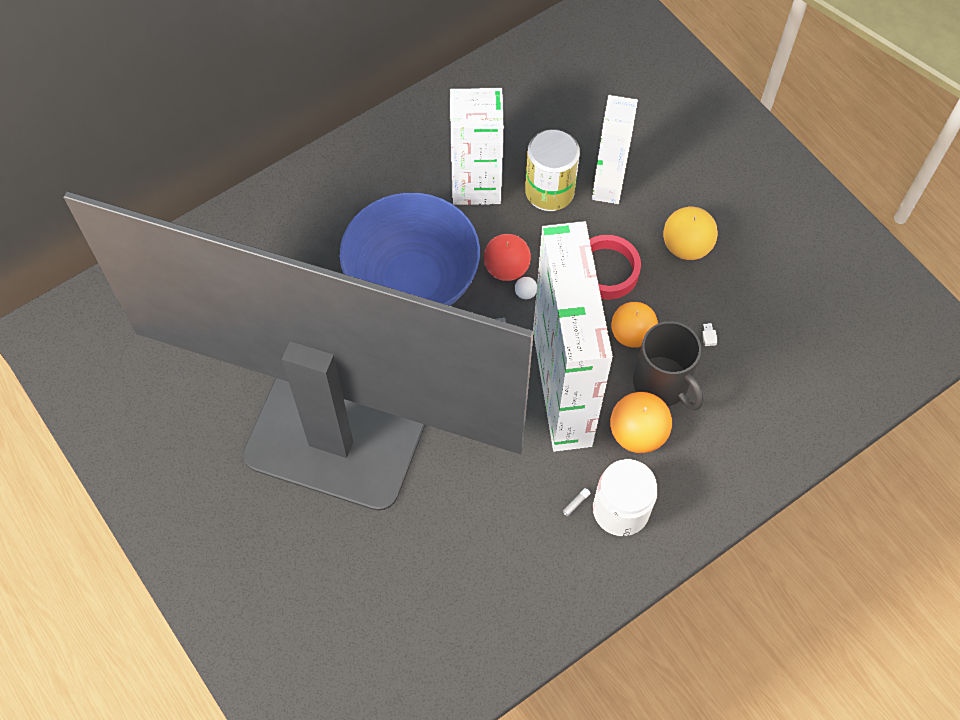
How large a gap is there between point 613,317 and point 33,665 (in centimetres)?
133.0

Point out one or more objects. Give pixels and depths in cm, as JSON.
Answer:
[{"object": "ball", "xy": [526, 288], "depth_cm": 180.1}, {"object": "mug", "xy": [671, 356], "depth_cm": 177.4}]

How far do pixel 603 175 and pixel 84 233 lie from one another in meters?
0.76

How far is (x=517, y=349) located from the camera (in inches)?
51.53

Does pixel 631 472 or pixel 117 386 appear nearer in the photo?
pixel 631 472

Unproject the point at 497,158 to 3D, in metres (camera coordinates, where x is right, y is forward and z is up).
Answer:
(0.025, 1.790, 0.284)

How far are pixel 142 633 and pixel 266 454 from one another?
85.0 centimetres

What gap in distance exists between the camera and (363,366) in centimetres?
148.2

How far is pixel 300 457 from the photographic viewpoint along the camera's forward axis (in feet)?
5.61

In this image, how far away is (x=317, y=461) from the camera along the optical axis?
67.19 inches

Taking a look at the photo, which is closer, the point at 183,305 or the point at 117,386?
the point at 183,305

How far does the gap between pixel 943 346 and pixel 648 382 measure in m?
0.44

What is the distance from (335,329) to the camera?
141.5 cm

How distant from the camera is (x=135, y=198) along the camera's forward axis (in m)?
1.86

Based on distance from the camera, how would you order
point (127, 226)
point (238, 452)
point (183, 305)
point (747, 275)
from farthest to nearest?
1. point (747, 275)
2. point (238, 452)
3. point (183, 305)
4. point (127, 226)

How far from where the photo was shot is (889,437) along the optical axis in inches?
100.90

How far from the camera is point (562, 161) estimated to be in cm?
179.9

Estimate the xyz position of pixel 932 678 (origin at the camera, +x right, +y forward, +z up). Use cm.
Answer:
(84.0, 235.4, -59.1)
